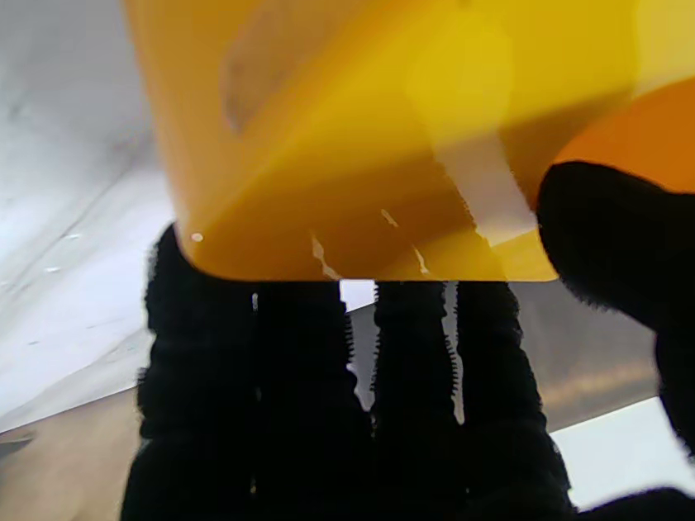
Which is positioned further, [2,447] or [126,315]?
[2,447]

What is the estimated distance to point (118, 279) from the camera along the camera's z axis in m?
0.241

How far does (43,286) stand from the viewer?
225mm

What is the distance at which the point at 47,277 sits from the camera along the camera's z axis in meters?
0.219

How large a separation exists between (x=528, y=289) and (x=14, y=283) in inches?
16.81

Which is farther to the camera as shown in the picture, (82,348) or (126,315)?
(82,348)

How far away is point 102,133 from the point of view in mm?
143

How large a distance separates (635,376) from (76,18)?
1.672ft

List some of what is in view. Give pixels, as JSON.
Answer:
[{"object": "box wall", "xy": [337, 124]}]

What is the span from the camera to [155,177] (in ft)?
0.558

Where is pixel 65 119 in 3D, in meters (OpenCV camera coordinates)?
(-0.077, -0.039, 0.133)

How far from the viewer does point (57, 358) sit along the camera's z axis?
0.335 meters

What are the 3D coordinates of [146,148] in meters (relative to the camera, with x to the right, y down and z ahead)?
(-0.064, -0.037, 0.154)

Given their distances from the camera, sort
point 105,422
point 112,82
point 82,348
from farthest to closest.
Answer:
point 105,422 → point 82,348 → point 112,82

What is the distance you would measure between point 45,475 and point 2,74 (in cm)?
51.6

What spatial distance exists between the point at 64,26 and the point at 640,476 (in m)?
0.523

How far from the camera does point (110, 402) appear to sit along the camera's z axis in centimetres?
51.3

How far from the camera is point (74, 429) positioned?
1.674 feet
